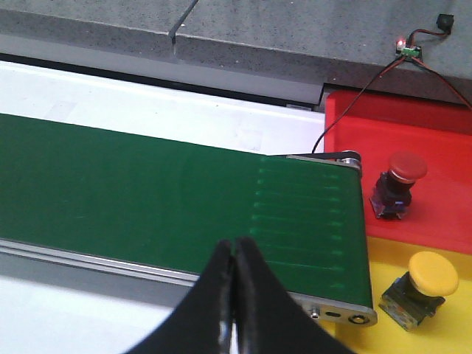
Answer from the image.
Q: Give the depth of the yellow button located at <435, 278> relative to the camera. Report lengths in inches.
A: 11.4 inches
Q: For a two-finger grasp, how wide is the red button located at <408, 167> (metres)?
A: 0.035 metres
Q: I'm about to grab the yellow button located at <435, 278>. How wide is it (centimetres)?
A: 3.7 centimetres
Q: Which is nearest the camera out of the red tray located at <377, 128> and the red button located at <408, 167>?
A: The red button
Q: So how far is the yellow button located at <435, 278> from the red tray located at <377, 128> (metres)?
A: 0.285 metres
